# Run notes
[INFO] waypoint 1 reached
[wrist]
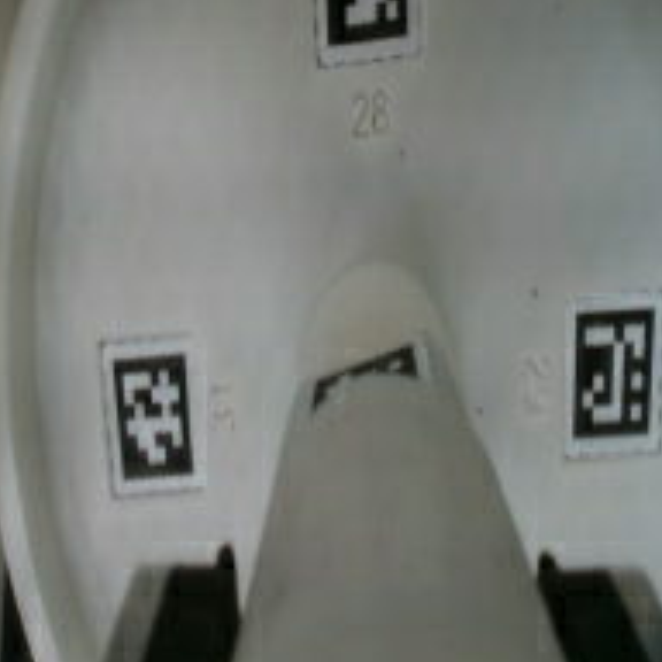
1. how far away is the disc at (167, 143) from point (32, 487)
2.5 inches
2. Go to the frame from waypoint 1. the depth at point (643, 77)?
5.2 inches
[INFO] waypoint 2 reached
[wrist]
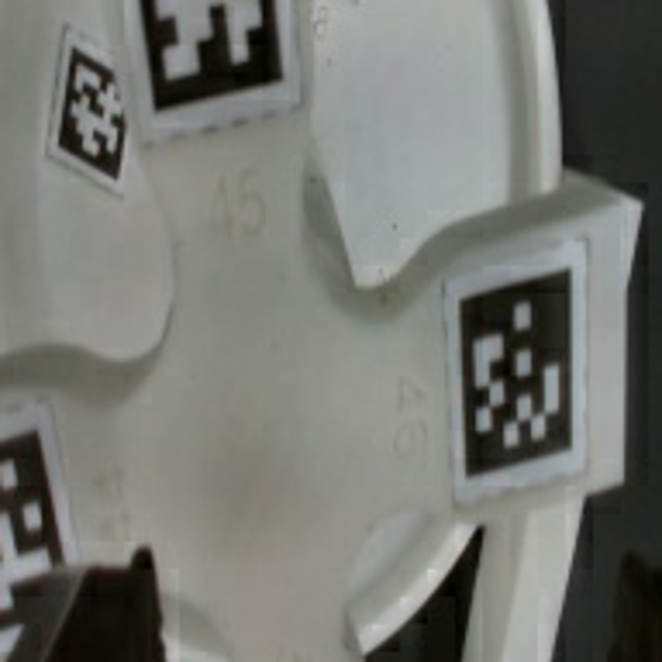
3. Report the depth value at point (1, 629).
3.8 inches
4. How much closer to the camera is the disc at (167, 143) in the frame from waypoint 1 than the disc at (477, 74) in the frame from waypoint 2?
2.0 inches
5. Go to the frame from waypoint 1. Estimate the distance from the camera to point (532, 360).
5.6 inches
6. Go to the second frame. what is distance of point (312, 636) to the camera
4.1 inches
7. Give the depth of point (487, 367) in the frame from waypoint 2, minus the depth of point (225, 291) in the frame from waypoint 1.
-2.0 inches
